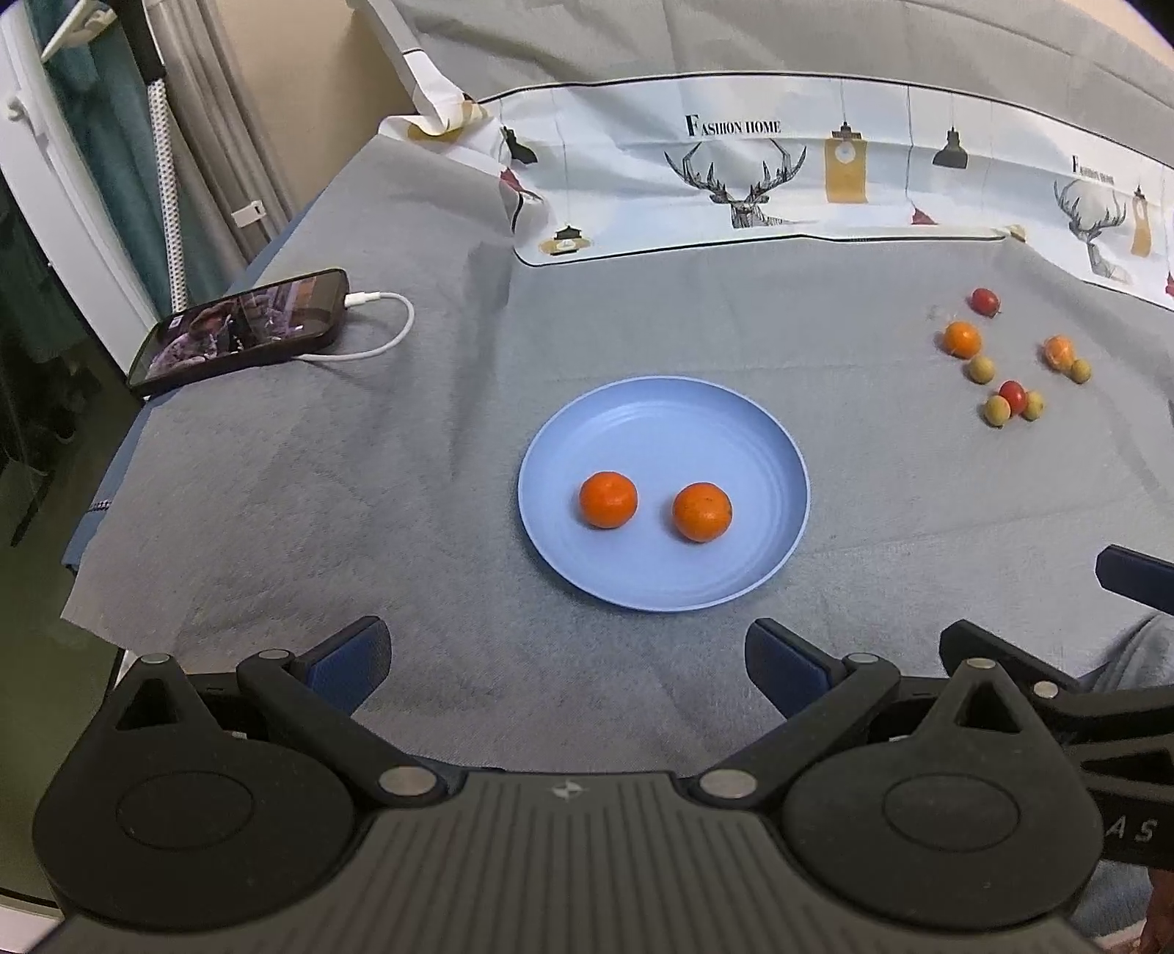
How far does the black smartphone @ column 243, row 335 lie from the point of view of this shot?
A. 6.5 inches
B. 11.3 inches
B.
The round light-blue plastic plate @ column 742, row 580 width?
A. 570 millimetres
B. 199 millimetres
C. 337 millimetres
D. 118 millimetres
B.
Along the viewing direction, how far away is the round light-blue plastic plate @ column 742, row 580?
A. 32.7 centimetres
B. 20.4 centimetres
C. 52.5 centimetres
A.
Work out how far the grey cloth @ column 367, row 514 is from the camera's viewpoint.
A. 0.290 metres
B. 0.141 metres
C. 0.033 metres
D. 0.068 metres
A.
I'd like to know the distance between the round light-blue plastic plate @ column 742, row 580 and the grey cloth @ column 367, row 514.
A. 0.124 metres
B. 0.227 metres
B.
